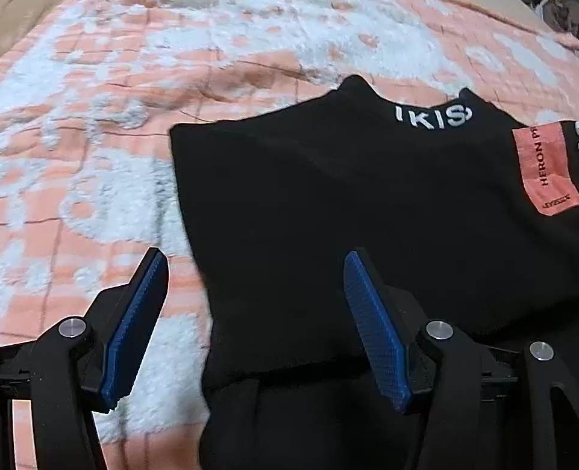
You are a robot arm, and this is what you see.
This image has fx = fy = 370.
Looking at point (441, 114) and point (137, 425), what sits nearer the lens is point (137, 425).
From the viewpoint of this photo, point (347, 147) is 256 millimetres away.
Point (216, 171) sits 223 millimetres from the camera.
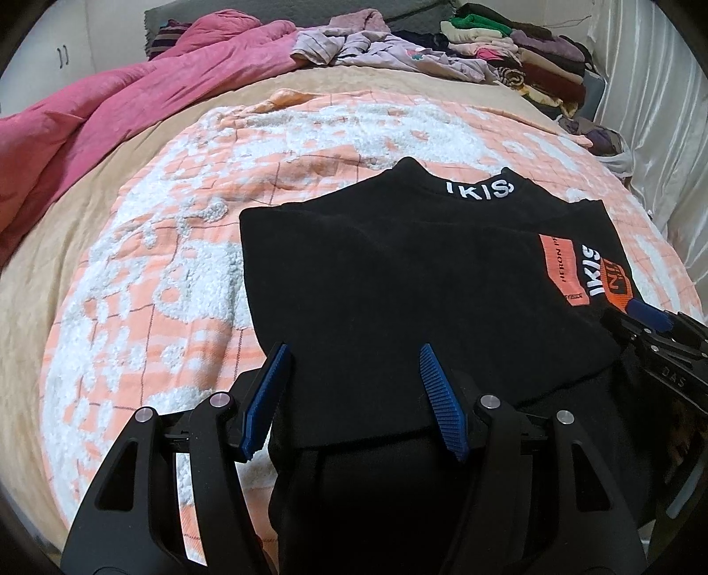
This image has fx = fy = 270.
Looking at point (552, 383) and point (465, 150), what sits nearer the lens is point (552, 383).
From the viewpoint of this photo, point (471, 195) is 231 millimetres away.
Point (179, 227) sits 194 millimetres from the camera.
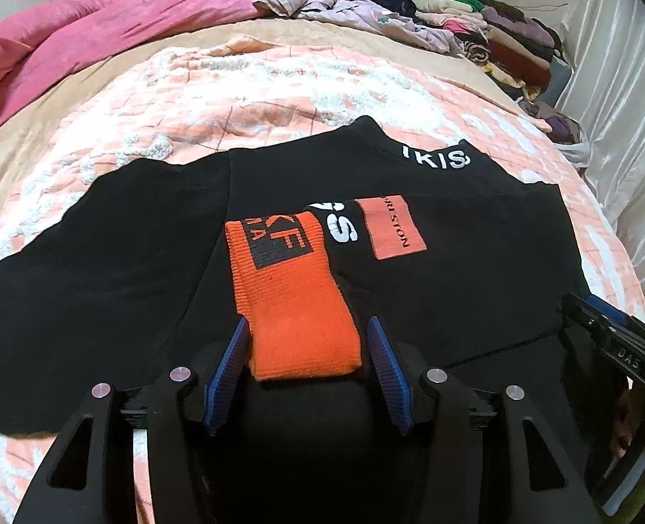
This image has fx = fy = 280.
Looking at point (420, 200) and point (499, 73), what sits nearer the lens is point (420, 200).
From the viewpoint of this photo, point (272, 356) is 109 millimetres away.
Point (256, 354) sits 111 millimetres from the camera.
